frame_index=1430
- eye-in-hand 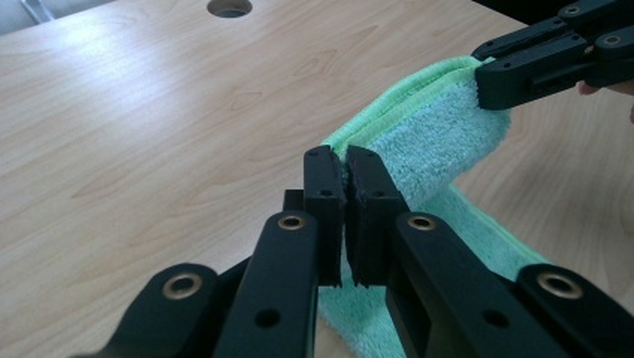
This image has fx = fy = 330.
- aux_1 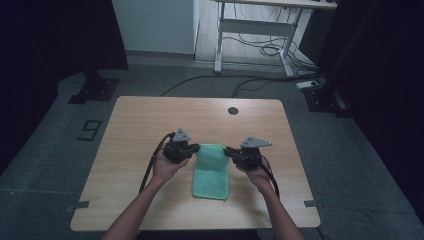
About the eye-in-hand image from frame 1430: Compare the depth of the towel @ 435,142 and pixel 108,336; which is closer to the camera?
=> the towel @ 435,142
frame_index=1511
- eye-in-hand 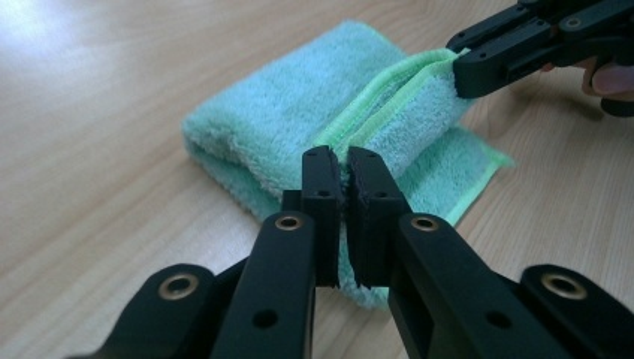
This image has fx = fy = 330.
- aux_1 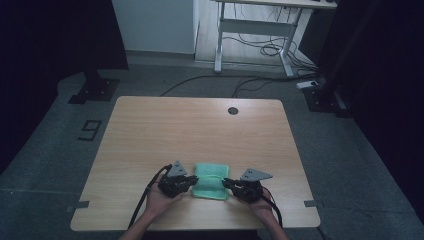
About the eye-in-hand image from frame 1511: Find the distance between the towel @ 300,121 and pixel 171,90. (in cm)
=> ~9.0 centimeters
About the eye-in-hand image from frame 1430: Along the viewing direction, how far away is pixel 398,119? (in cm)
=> ~11.6 centimeters
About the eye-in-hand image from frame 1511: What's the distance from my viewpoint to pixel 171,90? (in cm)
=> ~18.9 centimeters
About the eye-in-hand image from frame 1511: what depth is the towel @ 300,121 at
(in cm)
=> ~15.1 centimeters
